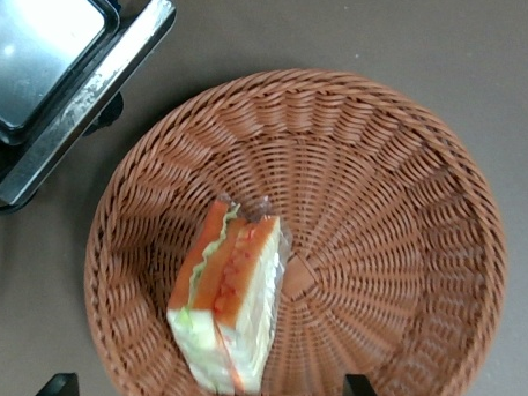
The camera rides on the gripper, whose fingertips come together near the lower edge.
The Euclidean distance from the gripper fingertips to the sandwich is 80 mm.
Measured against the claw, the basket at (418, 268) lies right.
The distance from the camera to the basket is 352 mm.
